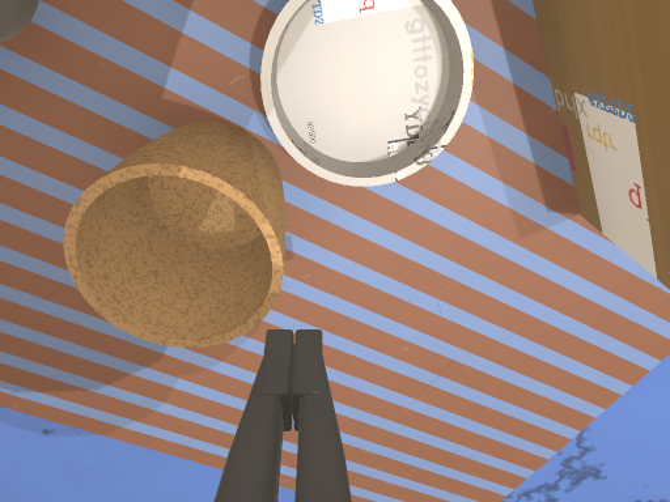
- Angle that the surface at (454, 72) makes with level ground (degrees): 86
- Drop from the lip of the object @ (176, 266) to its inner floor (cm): 6.0
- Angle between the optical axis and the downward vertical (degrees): 30
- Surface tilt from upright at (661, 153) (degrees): 0
